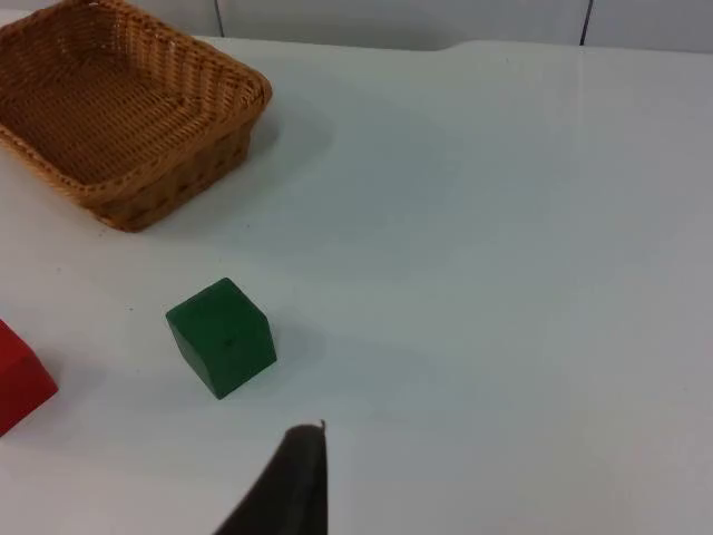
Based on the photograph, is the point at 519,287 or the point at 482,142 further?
the point at 482,142

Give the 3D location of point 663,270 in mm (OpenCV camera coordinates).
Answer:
(229, -12, 509)

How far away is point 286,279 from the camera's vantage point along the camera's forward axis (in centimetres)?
52.0

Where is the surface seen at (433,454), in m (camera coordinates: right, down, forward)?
(0.049, 0.104, 0.421)

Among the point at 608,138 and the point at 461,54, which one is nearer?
the point at 608,138

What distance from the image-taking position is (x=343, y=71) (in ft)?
2.300

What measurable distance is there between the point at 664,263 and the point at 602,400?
13.8 centimetres

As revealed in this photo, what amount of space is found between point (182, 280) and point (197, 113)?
200mm

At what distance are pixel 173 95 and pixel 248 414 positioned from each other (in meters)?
0.362

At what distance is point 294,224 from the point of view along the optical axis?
1.833 ft

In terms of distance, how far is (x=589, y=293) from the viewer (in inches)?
19.60

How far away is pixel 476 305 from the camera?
495mm

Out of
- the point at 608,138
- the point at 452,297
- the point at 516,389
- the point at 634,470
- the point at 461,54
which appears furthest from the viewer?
the point at 461,54

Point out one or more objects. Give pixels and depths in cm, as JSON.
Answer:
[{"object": "basket", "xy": [167, 178], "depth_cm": 53.5}, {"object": "red cube", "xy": [17, 379], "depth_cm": 43.0}, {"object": "green cube", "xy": [222, 338], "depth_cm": 42.4}]

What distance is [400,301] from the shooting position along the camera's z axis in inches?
19.72

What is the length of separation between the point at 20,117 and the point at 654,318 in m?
0.584

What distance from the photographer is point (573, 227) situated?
542 mm

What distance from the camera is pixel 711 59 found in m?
0.685
